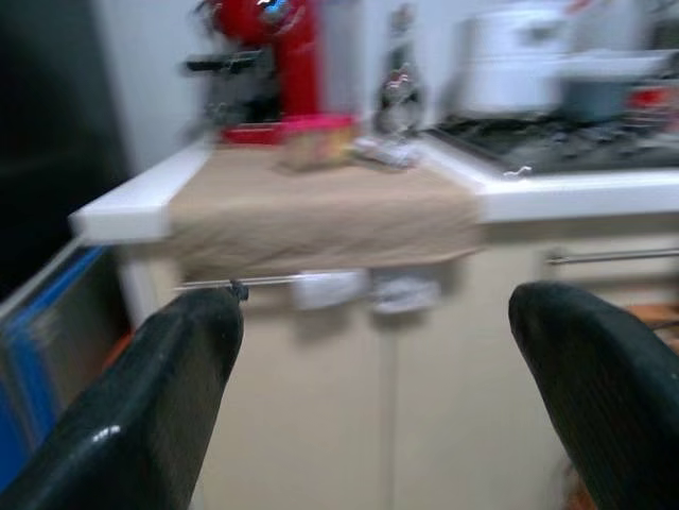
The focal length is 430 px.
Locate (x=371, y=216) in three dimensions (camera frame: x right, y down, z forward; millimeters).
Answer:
(32, -46, 464)

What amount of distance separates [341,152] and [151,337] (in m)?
0.531

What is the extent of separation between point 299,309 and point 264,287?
0.169 ft

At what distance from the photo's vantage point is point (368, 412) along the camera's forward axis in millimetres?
601

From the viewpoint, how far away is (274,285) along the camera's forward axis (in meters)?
0.495

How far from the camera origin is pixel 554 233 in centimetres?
52.4

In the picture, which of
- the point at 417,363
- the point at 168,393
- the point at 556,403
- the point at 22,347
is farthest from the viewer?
the point at 417,363

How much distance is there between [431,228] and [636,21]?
76.3 cm

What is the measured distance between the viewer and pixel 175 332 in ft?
0.236

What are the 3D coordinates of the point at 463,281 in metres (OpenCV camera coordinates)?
(0.152, 0.027, 0.541)

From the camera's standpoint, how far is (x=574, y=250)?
0.536 meters

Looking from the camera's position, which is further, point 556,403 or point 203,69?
point 203,69

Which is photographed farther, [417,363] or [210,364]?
[417,363]

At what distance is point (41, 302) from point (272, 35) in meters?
0.549

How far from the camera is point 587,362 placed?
0.240ft

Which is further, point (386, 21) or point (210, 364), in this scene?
point (386, 21)

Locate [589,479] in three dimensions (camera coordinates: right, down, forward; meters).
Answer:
(0.043, 0.038, 0.074)

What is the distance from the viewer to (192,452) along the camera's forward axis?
0.246ft

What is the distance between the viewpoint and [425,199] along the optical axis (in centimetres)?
47.9

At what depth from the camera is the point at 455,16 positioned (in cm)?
90.0

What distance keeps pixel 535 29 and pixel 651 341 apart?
85.7 cm

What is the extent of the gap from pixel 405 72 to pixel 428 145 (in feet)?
0.516

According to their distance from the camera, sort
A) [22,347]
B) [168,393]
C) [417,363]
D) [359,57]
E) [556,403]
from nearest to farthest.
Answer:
1. [168,393]
2. [556,403]
3. [22,347]
4. [417,363]
5. [359,57]
